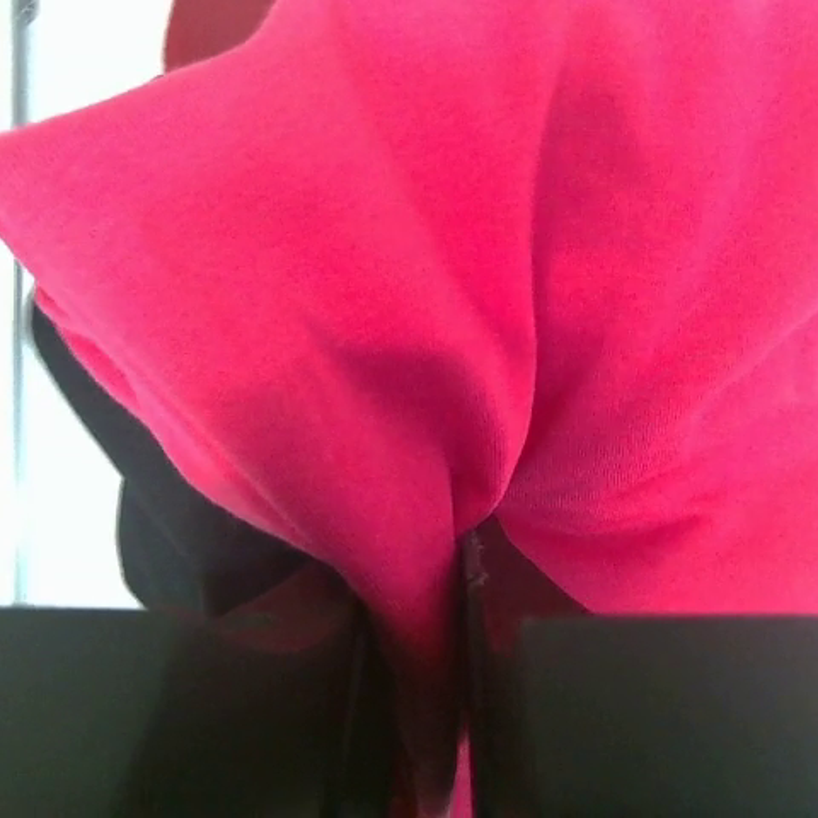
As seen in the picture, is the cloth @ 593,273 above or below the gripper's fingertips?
above
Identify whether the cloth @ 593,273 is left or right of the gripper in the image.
right
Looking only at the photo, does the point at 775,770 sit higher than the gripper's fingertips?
no
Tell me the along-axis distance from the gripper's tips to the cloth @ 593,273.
approximately 1.6 cm
